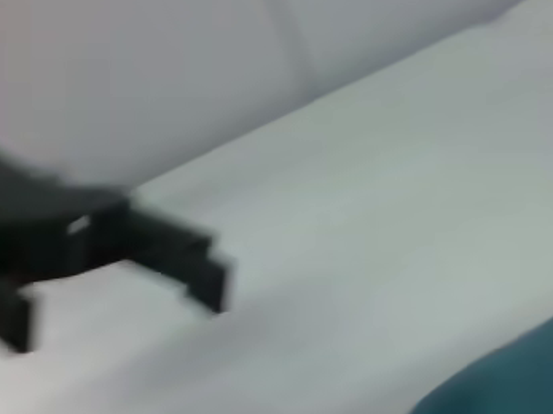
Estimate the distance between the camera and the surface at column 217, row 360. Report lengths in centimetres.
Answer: 51.5 centimetres
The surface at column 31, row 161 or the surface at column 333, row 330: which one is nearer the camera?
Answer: The surface at column 333, row 330
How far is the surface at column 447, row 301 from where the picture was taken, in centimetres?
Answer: 48.0 centimetres
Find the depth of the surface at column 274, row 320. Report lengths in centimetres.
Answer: 52.9 centimetres
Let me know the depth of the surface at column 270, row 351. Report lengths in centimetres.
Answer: 50.2 centimetres
